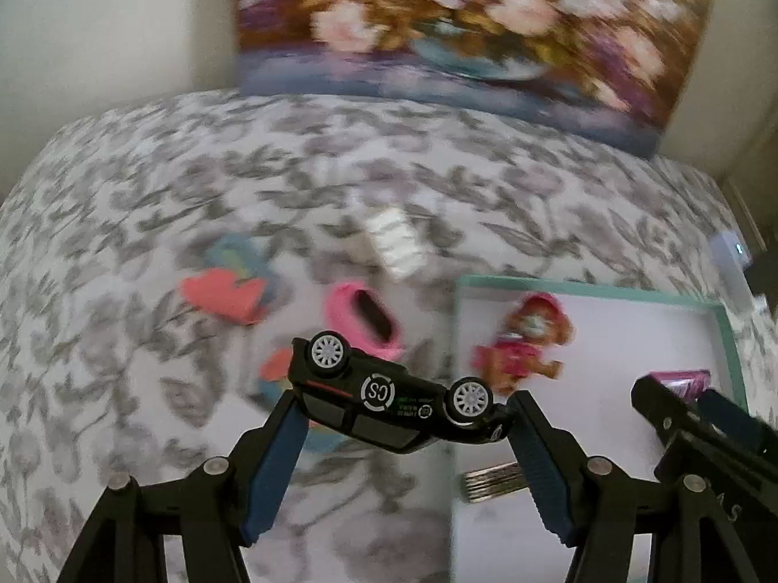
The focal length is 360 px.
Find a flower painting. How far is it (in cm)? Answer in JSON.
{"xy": [463, 12], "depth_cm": 29.7}
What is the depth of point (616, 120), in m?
0.366
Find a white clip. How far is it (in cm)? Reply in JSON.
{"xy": [397, 246], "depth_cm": 24.5}
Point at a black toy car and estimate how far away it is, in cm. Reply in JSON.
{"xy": [394, 399], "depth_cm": 9.3}
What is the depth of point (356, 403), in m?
0.092
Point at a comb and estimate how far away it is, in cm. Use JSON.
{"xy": [492, 482], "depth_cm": 19.2}
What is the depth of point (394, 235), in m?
0.242
